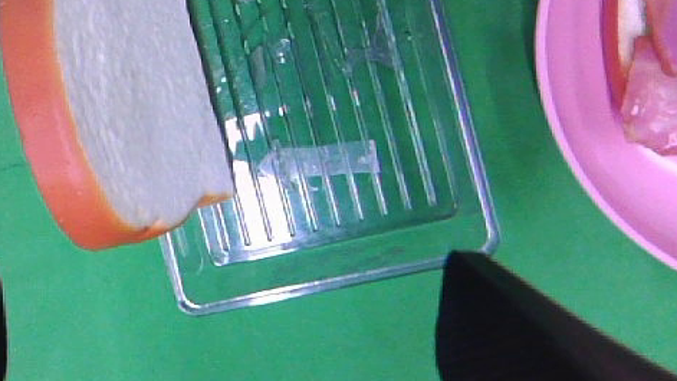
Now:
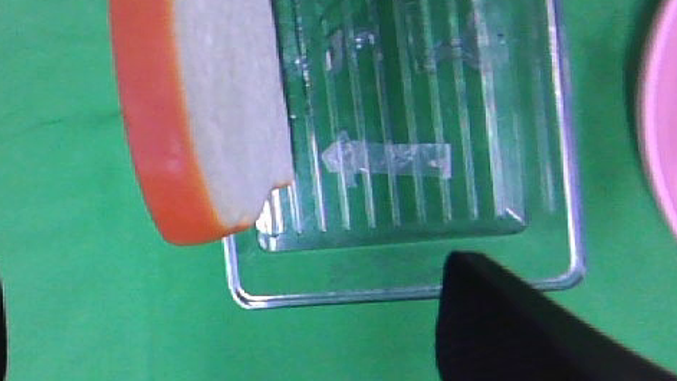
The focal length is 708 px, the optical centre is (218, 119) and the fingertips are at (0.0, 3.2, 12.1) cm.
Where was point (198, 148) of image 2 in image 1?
[89, 152]
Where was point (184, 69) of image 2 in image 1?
[68, 83]
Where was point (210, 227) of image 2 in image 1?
[112, 227]
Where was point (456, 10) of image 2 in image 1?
[364, 15]
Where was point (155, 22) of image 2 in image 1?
[38, 43]
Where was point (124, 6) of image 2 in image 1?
[11, 33]
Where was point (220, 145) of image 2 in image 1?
[119, 152]
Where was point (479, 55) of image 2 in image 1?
[390, 53]
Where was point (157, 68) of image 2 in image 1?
[42, 84]
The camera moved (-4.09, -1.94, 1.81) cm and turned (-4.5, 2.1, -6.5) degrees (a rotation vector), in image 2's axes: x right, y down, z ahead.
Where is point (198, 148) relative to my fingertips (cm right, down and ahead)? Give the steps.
Match in image 1: (89, 152)
Lens distortion: small
With the camera's turn undone = (89, 152) rotated by (4.5, -2.1, 6.5) degrees = (62, 80)
Shift in x = 62 − 198 = -136 px
Pixels from centre = 62 − 218 = -156 px
Depth = (focal length × move right − pixels from centre × move ahead) / shift = (708 × (-4.09) − (-156) × 1.81) / (-136) = (-2895.72 − (-282.36)) / (-136) = -2613.36 / (-136) = 19.2 cm
Right of the camera = (x − centre x) × depth / focal length = (198 − 218) × 19.2 / 708 = -0.5 cm
Down from the camera = (y − centre y) × depth / focal length = (148 − 119) × 19.2 / 708 = 0.8 cm
From the fingertips = (right, down, depth) − fingertips = (-0.5, 0.8, 19.2) − (0.0, 3.2, 12.1) = (-0.5, -2.4, 7.1) cm
Is that point where the fingertips would close? no
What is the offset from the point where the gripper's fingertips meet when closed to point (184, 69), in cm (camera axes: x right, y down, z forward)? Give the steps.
Match in image 1: (68, 83)
Lens distortion: small
With the camera's turn undone = (68, 83) rotated by (4.5, -2.1, 6.5) degrees = (48, 8)
Shift in x = 48 − 184 = -136 px
Pixels from centre = 48 − 218 = -170 px
Depth = (focal length × move right − pixels from centre × move ahead) / shift = (708 × (-4.09) − (-170) × 1.81) / (-136) = (-2895.72 − (-307.7)) / (-136) = -2588.02 / (-136) = 19.0 cm
Right of the camera = (x − centre x) × depth / focal length = (184 − 218) × 19.0 / 708 = -0.9 cm
Down from the camera = (y − centre y) × depth / focal length = (69 − 119) × 19.0 / 708 = -1.3 cm
From the fingertips = (right, down, depth) − fingertips = (-0.9, -1.3, 19.0) − (0.0, 3.2, 12.1) = (-0.9, -4.5, 6.9) cm
Is that point where the fingertips would close? no
